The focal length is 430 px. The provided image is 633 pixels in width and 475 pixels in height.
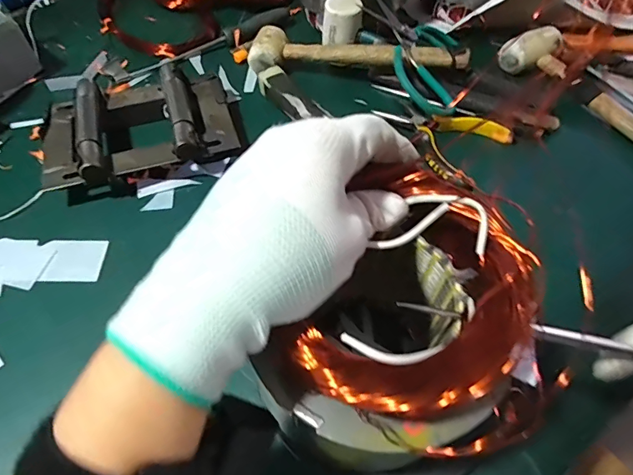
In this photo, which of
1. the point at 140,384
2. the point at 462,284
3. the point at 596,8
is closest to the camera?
the point at 140,384

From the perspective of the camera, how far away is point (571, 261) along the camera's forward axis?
456mm

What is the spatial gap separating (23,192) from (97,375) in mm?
393

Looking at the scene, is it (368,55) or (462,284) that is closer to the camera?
(462,284)

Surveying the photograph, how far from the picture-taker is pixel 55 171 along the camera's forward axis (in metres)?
0.43

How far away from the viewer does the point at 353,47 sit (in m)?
0.53

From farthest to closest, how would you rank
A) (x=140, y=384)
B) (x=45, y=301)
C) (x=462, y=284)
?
(x=45, y=301), (x=462, y=284), (x=140, y=384)

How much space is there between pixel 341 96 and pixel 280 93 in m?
0.12

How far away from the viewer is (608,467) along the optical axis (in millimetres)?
500

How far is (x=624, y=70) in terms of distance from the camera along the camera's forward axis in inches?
22.52

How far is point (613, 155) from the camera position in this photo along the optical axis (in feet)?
1.57

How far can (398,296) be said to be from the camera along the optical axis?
32.2 cm

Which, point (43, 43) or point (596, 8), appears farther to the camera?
point (596, 8)

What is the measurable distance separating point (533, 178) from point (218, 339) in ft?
1.47

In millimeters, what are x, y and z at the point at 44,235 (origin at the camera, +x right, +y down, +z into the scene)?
(-267, -2, 424)

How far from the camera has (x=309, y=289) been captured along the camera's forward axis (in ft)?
0.57

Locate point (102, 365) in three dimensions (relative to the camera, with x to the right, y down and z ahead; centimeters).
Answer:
(-7.7, 4.6, 15.5)

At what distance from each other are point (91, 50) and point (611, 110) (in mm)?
669

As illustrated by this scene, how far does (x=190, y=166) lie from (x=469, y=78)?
1.136 feet

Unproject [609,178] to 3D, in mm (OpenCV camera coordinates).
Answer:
(313, -63, 461)

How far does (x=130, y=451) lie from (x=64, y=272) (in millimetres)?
313

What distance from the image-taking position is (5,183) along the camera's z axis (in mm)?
460

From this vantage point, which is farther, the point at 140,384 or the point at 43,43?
the point at 43,43
